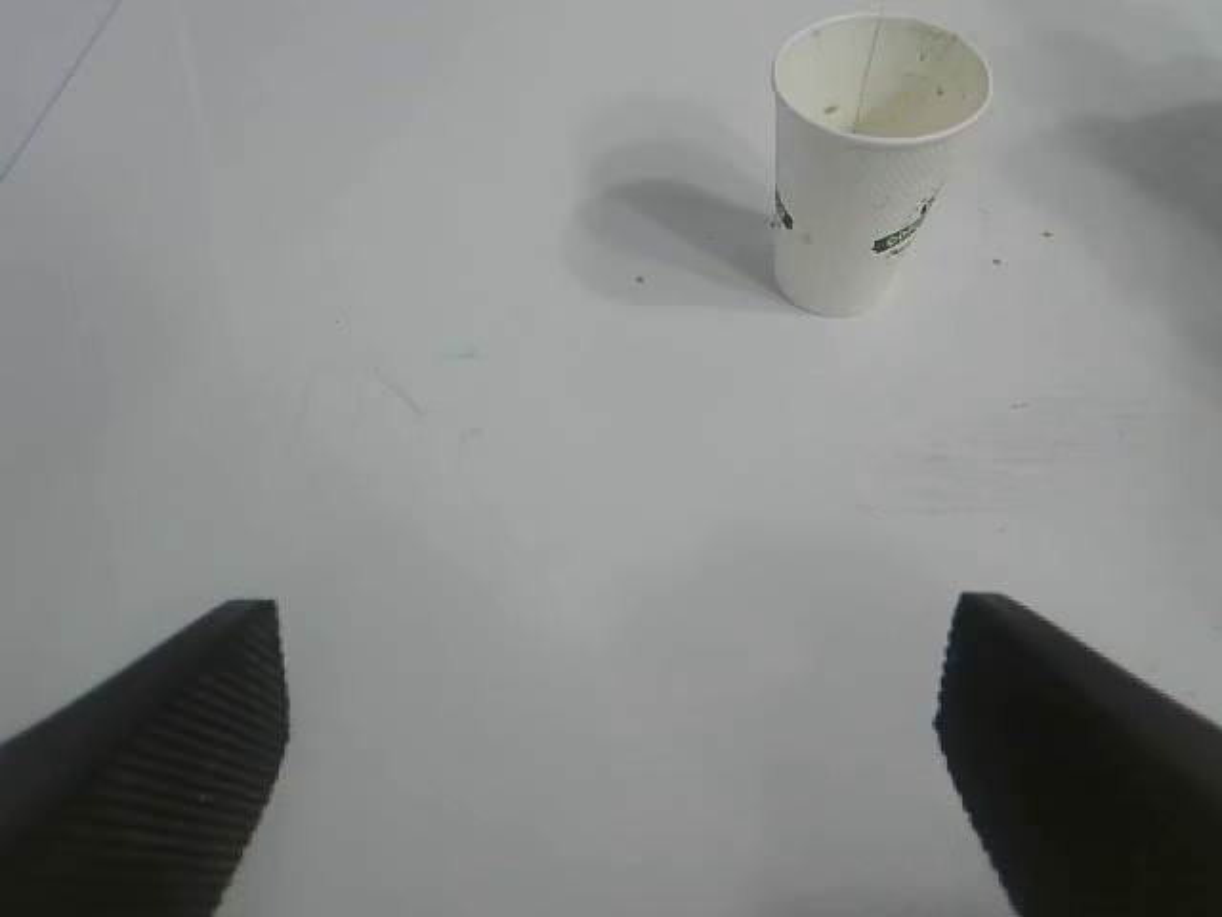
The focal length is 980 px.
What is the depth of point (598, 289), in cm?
50.6
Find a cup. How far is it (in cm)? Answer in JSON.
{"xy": [881, 90], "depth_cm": 47.1}
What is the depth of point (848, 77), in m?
0.47
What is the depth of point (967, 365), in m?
0.48
